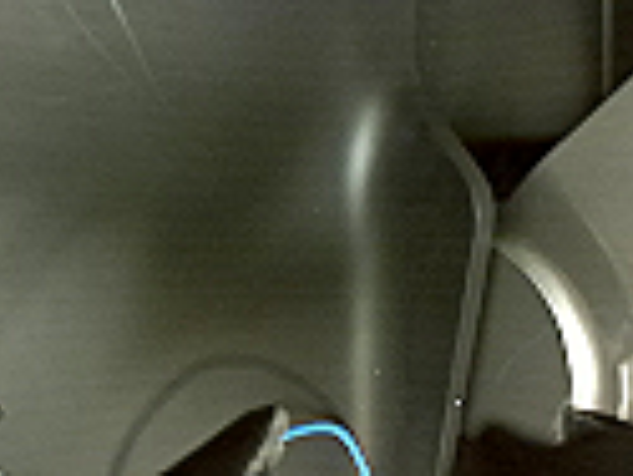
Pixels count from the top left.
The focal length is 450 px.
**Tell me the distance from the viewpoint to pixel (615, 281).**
0.159 m

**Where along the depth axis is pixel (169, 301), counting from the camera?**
0.167 m

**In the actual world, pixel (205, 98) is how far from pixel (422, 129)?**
0.084 m

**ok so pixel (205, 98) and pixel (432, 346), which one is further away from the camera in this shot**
Pixel (432, 346)

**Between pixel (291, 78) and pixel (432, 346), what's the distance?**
0.126 m

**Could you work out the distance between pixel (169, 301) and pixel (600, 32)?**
0.312 m

